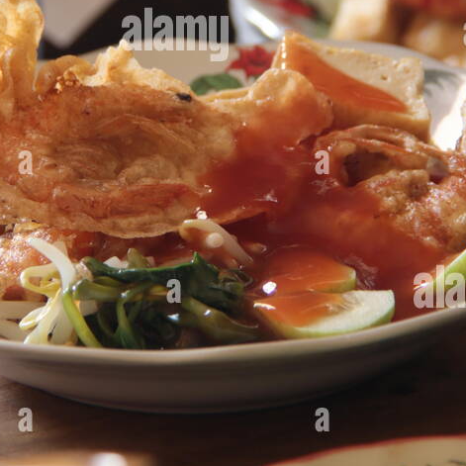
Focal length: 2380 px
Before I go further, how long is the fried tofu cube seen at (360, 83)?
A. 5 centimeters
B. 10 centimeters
A

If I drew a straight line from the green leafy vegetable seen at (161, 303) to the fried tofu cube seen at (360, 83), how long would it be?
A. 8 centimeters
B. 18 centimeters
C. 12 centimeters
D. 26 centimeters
C

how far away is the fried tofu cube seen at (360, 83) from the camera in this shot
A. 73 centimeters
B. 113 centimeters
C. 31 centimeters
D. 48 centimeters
A

